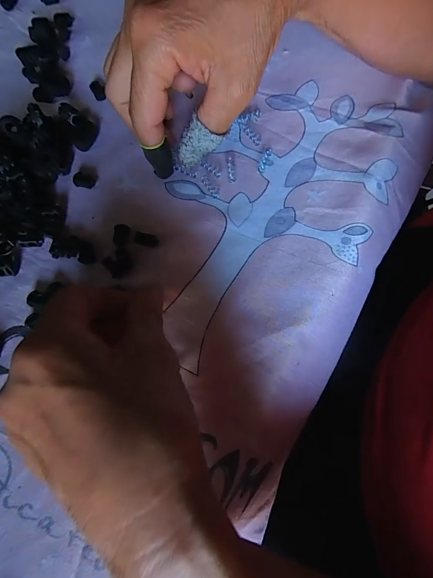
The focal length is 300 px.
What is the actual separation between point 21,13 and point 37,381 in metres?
0.36

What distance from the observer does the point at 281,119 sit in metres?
0.24

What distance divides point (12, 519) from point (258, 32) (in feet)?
0.97

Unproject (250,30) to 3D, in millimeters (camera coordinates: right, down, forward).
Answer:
(18, -135, 159)

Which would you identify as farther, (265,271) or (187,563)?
(265,271)

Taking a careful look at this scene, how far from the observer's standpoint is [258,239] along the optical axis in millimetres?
213

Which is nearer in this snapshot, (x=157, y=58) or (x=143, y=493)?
(x=143, y=493)

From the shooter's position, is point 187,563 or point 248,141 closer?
point 187,563

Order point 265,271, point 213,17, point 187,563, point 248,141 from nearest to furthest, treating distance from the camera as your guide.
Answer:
point 187,563, point 213,17, point 265,271, point 248,141

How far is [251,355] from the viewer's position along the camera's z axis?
0.19 meters

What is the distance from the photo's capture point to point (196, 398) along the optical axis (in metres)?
0.18

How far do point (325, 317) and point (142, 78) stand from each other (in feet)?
0.58

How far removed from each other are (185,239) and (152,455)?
0.468 feet

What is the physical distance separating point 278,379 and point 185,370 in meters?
0.06

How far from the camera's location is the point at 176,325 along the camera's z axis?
0.20m

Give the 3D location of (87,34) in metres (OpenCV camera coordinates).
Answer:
(-0.115, -0.226, 0.271)

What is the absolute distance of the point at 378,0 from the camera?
18.3 cm

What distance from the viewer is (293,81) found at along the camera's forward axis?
0.25m

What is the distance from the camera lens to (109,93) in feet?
0.65

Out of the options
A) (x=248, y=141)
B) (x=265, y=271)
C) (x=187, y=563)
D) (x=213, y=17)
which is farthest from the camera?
(x=248, y=141)

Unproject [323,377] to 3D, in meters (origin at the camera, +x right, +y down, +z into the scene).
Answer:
(0.074, 0.062, 0.211)

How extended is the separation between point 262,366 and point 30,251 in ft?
0.59

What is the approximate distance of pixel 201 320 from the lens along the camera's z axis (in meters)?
0.20
